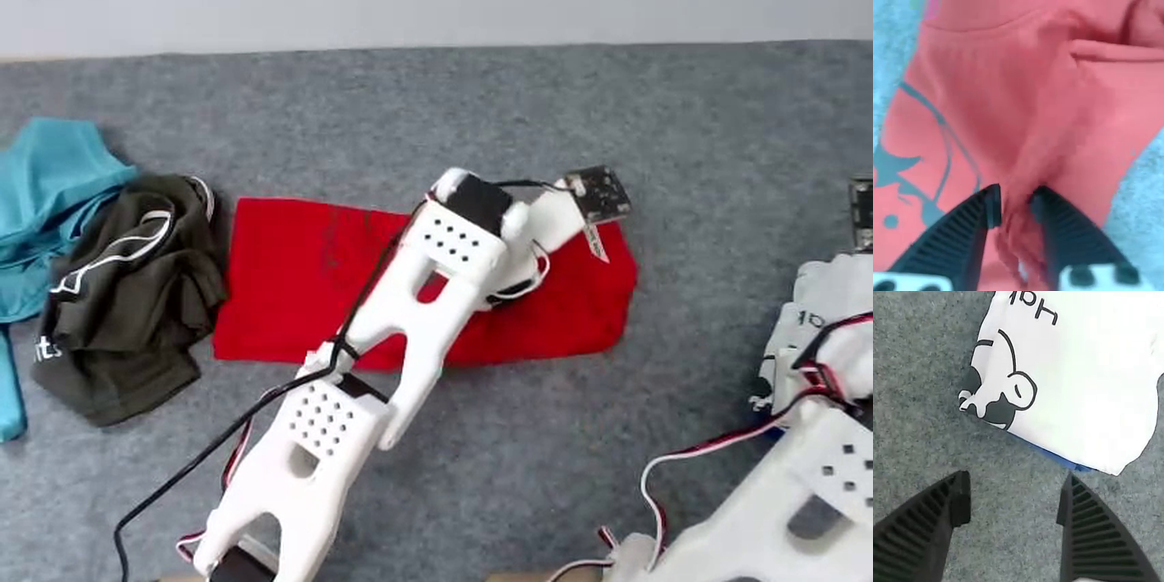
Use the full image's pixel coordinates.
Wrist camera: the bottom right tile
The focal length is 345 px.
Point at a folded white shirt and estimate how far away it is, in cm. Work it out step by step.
Position in the image: (1086, 358)
Opposite edges: (985, 316), (1156, 386)
Size in pixels = √((1156 - 985)² + (386 - 316)²) = 185 px
Actual size ≈ 14.0 cm
Distance from the camera = focal length · actual size / size in pixels = 345 · 14.0 / 185 = 26.1 cm
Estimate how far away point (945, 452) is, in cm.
27.9
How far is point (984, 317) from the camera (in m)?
0.283
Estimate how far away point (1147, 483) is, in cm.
32.1
